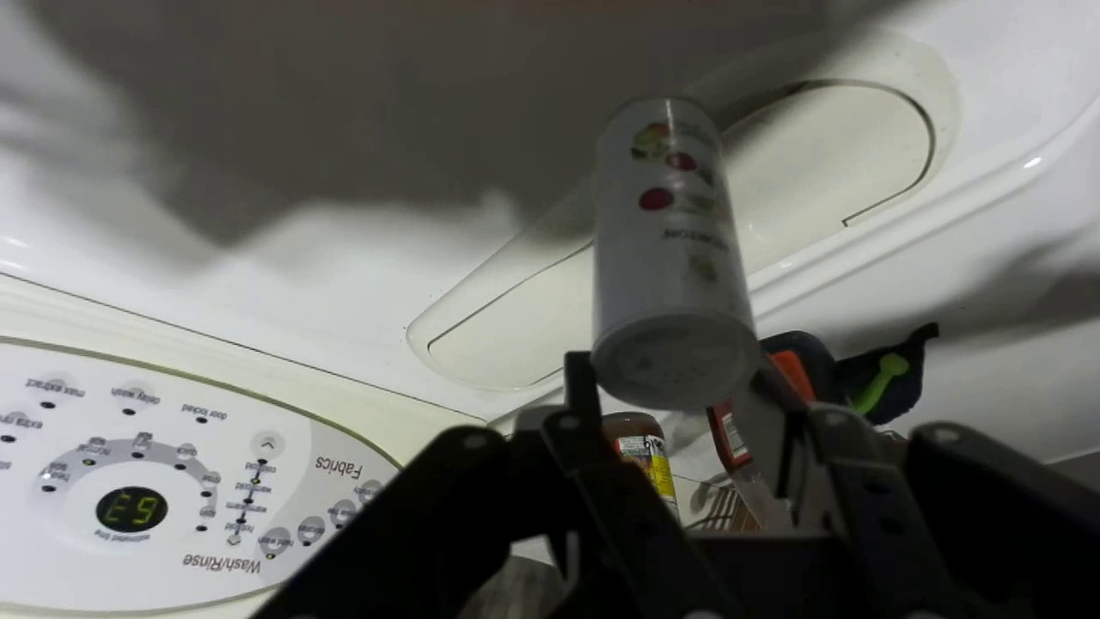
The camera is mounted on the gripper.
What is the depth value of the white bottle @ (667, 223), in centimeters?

around 15.9 cm

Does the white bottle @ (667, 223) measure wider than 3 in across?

no

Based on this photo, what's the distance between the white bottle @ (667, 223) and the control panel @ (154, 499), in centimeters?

around 34.3 cm

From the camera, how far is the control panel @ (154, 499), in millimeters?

around 354 mm

